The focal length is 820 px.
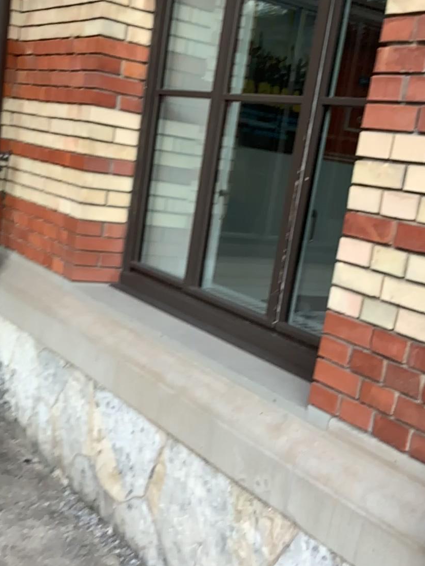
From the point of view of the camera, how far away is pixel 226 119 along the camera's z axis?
3.25 metres

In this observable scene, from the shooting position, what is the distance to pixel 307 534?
7.26ft

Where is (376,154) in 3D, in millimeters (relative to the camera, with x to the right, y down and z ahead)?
(435, -340, 2196)

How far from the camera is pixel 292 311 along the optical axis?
115 inches

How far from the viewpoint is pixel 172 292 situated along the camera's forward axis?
3.52 m

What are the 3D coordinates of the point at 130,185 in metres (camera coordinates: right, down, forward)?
(-0.37, -0.44, 3.73)

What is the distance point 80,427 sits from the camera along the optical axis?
3.47 meters

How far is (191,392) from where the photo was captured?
9.07 feet

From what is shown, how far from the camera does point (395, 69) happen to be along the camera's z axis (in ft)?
7.08

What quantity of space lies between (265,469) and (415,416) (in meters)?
0.53

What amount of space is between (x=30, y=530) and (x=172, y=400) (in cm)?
78

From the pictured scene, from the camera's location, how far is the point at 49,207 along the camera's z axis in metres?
4.10

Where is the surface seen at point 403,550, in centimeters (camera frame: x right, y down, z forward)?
(46, 64, 192)

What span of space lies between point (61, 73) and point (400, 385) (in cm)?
260

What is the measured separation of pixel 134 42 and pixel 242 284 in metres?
1.21

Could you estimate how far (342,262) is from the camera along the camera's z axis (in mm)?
2261
